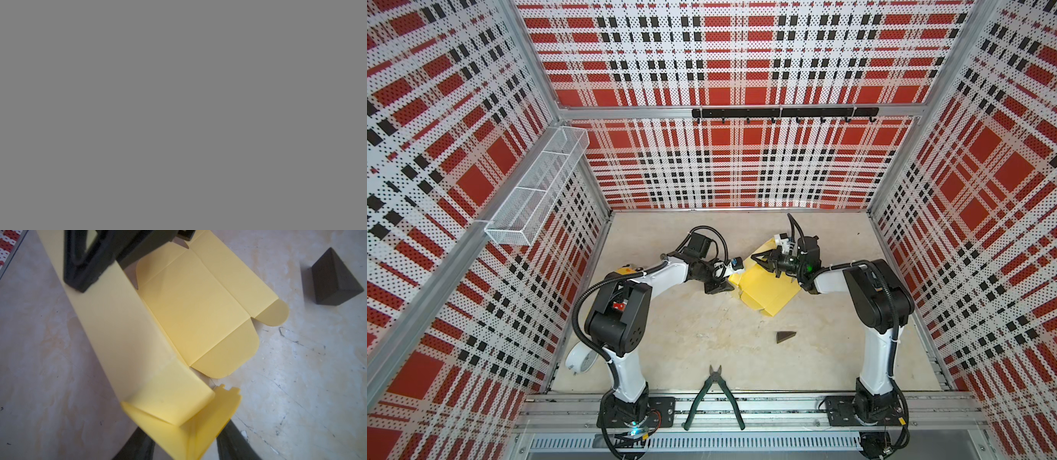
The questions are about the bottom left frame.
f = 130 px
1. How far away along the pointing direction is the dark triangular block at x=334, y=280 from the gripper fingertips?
10.7 centimeters more.
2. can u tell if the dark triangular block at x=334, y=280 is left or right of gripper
My answer: right.
